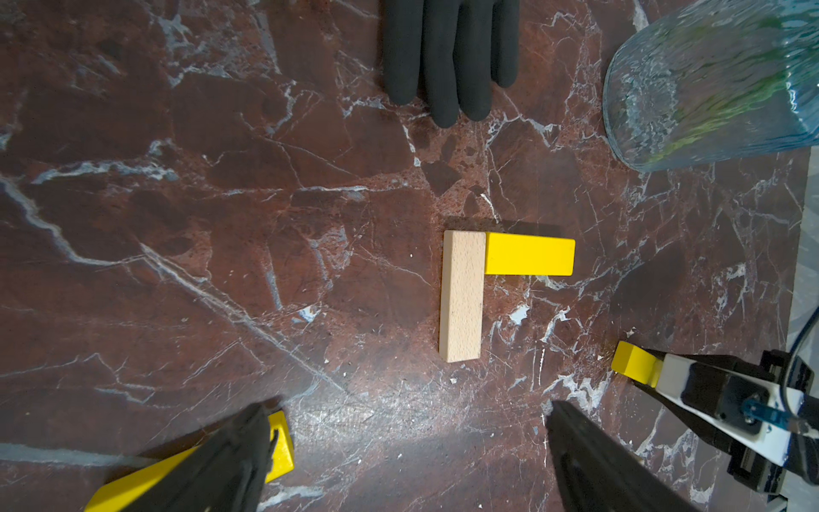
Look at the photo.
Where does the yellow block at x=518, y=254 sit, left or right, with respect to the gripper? right
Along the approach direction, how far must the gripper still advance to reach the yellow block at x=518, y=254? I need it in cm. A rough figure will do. 14cm
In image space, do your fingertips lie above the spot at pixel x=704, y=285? no
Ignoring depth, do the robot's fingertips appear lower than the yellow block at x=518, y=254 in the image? yes
